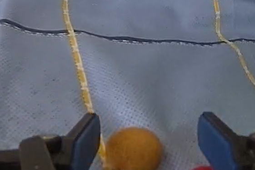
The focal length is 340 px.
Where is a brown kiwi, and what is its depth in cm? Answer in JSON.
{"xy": [135, 152], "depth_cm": 16.4}
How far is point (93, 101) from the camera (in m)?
0.211
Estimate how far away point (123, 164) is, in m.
0.162
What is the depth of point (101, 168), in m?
0.171
